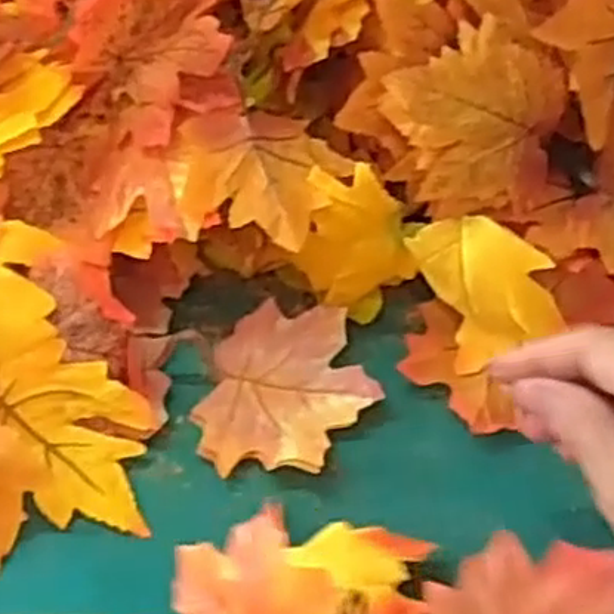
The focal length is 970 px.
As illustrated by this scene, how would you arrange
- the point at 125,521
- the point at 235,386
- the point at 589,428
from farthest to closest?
the point at 235,386
the point at 125,521
the point at 589,428

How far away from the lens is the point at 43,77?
455 mm

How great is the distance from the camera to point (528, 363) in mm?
369

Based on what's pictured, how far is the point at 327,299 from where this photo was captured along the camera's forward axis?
1.600ft

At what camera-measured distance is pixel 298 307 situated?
50.6 centimetres

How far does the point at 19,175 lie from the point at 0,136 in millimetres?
23

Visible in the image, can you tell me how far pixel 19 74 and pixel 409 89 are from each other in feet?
0.615

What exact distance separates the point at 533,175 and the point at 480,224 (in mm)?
38

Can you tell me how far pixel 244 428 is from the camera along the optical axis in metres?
0.450

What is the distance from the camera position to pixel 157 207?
445mm

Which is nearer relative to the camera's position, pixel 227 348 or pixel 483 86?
pixel 483 86

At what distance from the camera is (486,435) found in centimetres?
44.5

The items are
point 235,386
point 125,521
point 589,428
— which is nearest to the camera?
point 589,428

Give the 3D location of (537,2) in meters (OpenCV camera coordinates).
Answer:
(0.119, -0.158, 0.501)

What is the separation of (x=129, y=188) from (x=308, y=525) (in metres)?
0.176

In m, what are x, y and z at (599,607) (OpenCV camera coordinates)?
(0.094, 0.096, 0.326)

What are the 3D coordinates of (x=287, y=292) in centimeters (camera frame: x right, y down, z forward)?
(-1.0, -0.8, 50.7)

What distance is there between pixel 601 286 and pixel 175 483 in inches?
8.57

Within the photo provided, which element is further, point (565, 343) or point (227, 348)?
point (227, 348)

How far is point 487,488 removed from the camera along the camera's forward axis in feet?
1.446

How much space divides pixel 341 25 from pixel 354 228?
9.9 cm

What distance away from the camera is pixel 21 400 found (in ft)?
1.403

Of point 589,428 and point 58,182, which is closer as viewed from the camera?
point 589,428
